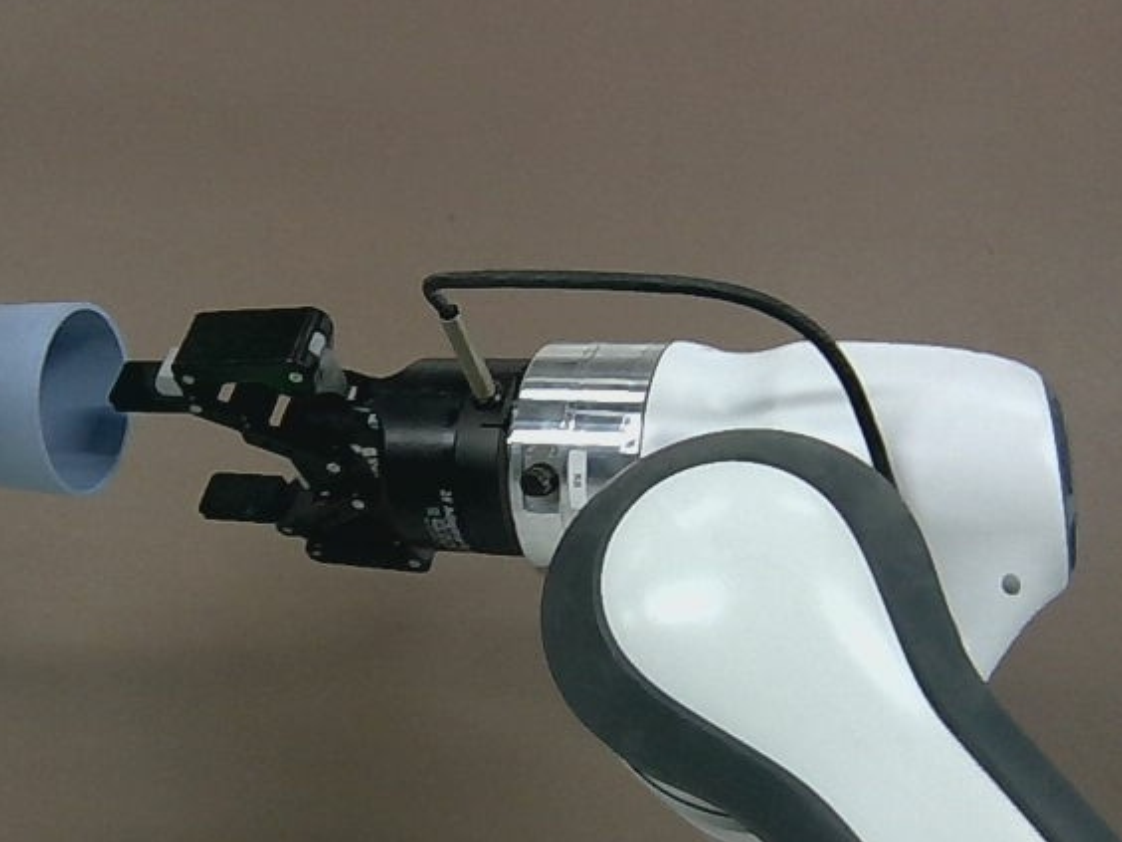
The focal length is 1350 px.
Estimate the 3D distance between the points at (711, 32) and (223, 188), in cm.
33.3
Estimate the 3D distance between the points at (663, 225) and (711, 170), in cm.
4.9
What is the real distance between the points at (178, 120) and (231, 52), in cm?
5.7
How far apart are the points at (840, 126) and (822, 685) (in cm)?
66.1
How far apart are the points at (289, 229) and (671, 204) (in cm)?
24.8
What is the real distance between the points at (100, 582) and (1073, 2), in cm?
73.2
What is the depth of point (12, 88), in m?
0.877
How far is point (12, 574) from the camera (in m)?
0.848
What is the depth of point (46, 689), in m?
0.844
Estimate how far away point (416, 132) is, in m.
0.877
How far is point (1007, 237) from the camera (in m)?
0.875
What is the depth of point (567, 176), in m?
0.875
